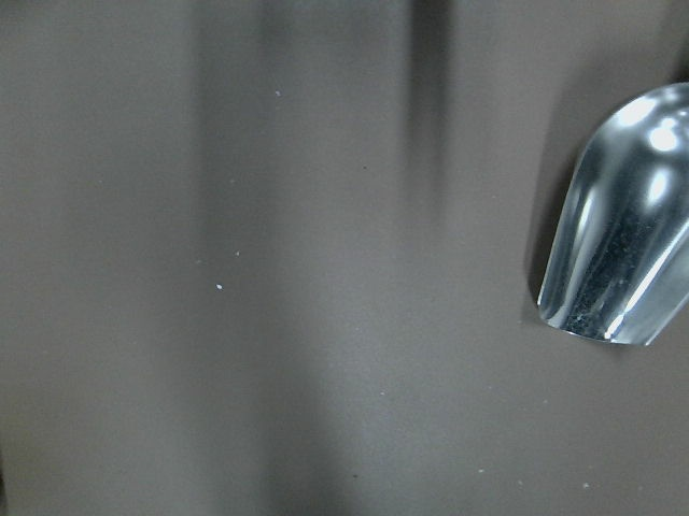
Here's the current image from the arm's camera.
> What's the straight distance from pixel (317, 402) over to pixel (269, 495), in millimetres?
Around 70 mm, point to point.
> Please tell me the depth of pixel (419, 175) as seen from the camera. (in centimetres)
About 28.8 cm.
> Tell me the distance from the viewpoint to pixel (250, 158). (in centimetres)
28.7 cm from the camera.
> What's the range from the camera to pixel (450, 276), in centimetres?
It's about 29.7 cm away.
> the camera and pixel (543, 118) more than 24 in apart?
no
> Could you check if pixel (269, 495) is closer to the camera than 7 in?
no
